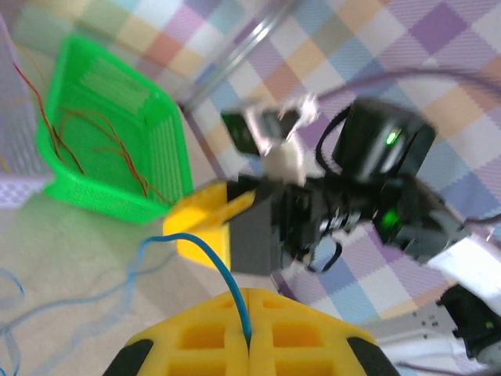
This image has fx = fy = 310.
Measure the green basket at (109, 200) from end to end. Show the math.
Real size ≈ 26.4 cm
Edge pixels: (46, 111), (187, 155)
Apparent size = √((187 - 46)² + (155 - 111)²) = 148 px
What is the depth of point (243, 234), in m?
0.199
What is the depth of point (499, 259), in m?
0.320
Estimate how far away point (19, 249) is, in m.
0.382
